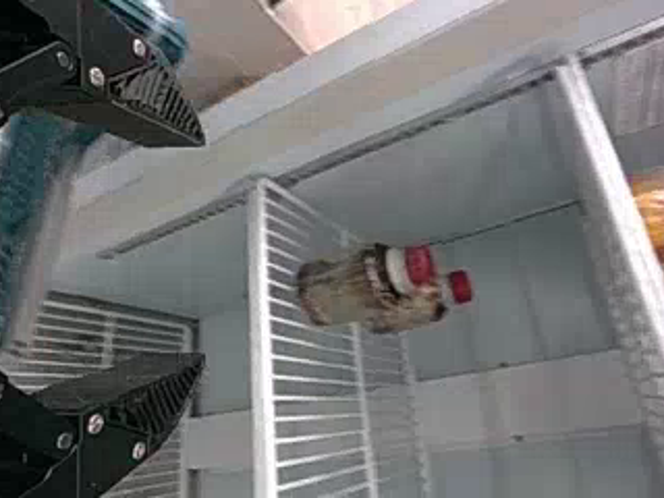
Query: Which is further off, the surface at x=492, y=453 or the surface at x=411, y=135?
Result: The surface at x=492, y=453.
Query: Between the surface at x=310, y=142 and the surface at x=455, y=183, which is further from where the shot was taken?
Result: The surface at x=455, y=183.
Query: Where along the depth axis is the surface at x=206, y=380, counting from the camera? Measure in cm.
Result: 87.6 cm.
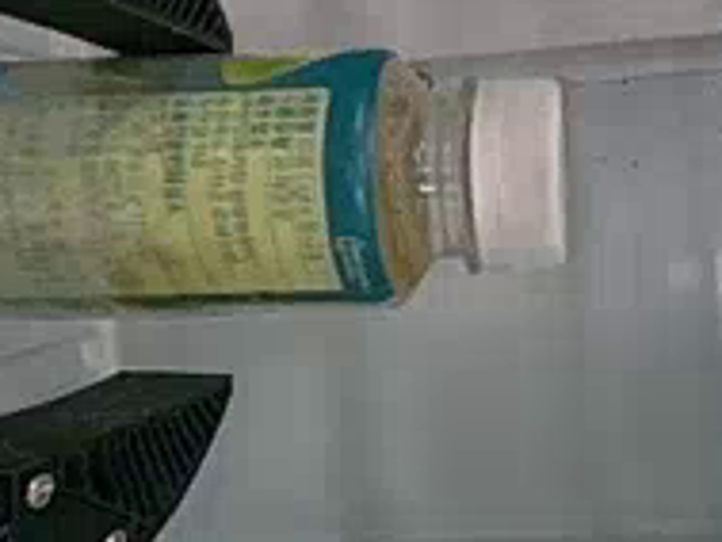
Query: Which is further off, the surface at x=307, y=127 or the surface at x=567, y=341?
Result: The surface at x=567, y=341.
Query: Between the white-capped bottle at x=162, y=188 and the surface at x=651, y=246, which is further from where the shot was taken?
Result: The surface at x=651, y=246.
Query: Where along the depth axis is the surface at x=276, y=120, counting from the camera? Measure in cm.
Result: 15.7 cm.
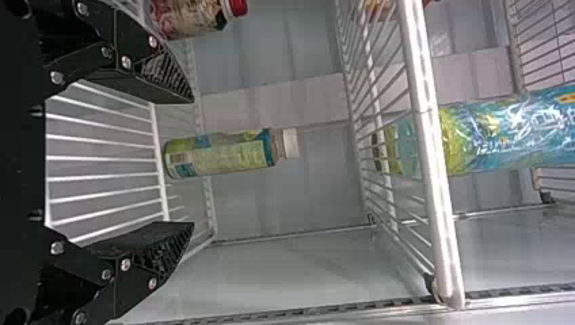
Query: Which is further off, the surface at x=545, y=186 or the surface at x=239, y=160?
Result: The surface at x=545, y=186.
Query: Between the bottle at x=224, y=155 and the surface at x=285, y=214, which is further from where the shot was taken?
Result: The surface at x=285, y=214.
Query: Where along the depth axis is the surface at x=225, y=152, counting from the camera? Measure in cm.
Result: 37.9 cm.
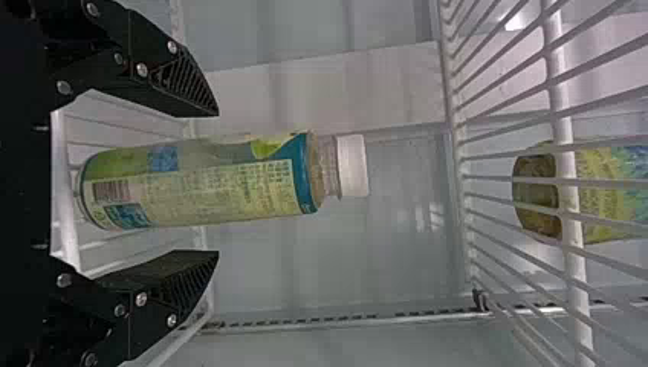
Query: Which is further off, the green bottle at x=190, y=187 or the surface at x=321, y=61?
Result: The surface at x=321, y=61.
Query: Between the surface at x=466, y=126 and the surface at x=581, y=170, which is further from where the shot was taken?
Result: The surface at x=466, y=126.
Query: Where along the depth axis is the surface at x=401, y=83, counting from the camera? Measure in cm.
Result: 34.1 cm.
